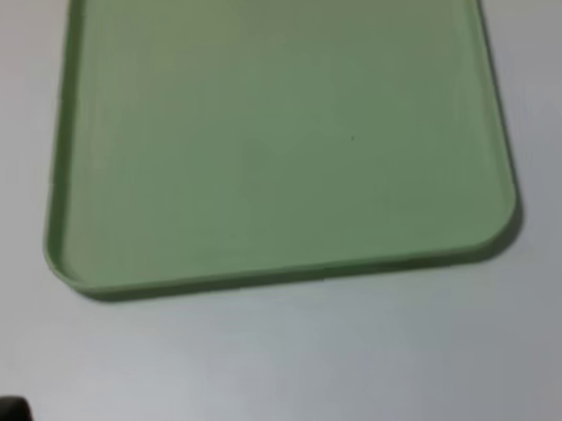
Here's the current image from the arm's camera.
What's the camera's distance to the green tray at column 76, row 248? No need to be exact. Spell it out. Answer: four hundred sixty-nine millimetres
How far does the green tray at column 76, row 248 sit from the spot at column 217, row 30? No need to be exact. Spell it out. Answer: one hundred seventy-six millimetres
Between the spot at column 276, row 215 and the spot at column 217, row 30, which is at greater depth? Answer: the spot at column 217, row 30
Please estimate how far the spot at column 498, row 293 lies from the spot at column 426, row 30. No need to be exact. Spell it out. Answer: one hundred eighty-eight millimetres
depth of the spot at column 95, row 352
No need to be exact. Spell it out. Answer: four hundred thirty-six millimetres
i need the depth for the spot at column 468, row 197
No need to be exact. Spell it out. Answer: four hundred fifty millimetres
